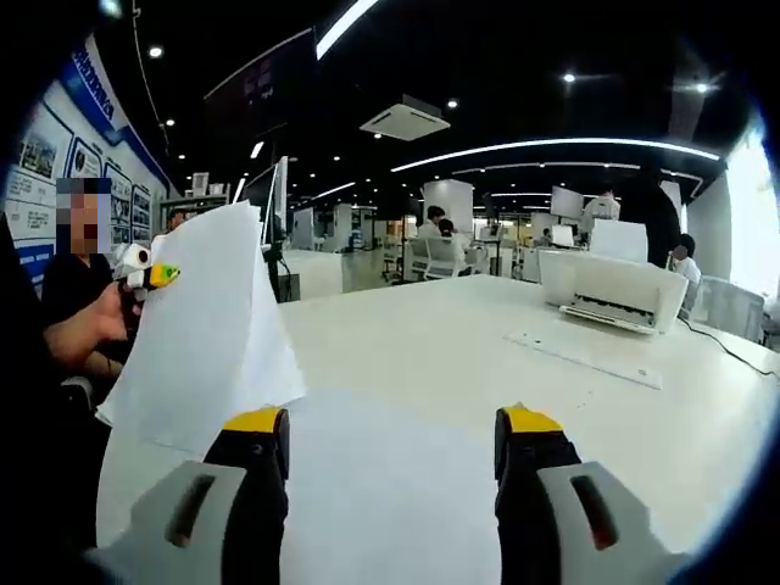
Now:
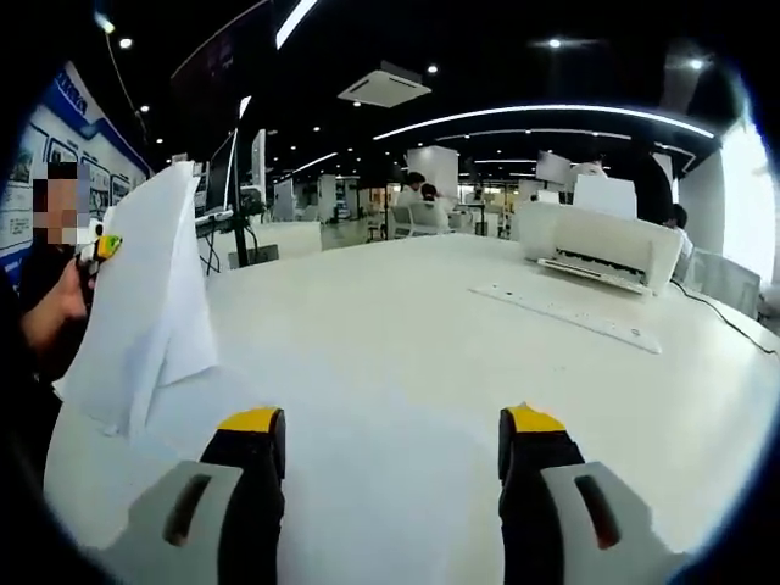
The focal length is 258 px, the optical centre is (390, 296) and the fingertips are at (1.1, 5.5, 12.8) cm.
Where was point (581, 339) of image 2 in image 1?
[597, 381]
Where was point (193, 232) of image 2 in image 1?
[262, 275]
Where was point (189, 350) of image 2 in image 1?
[263, 385]
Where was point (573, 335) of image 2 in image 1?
[590, 378]
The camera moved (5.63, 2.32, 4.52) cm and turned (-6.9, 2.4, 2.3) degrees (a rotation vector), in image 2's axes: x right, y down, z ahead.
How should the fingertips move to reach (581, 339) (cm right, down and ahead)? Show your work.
Match in image 1: (597, 381)
Lens distortion: too large to triangulate
Depth by eye ≈ 22.2 cm
Right of the camera ≈ 20.9 cm
Down from the camera ≈ 4.6 cm
From the fingertips = (right, down, depth) − fingertips = (20.9, 4.6, 22.2) − (1.1, 5.5, 12.8) = (19.8, -0.9, 9.4) cm
Would the fingertips close on that exact spot? no
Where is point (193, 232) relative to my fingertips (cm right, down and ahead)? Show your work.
Match in image 1: (262, 275)
Lens distortion: too large to triangulate
Depth by eye ≈ 19.5 cm
Right of the camera ≈ -19.7 cm
Down from the camera ≈ -6.5 cm
From the fingertips = (right, down, depth) − fingertips = (-19.7, -6.5, 19.5) − (1.1, 5.5, 12.8) = (-20.8, -12.0, 6.7) cm
Would the fingertips close on that exact spot? no
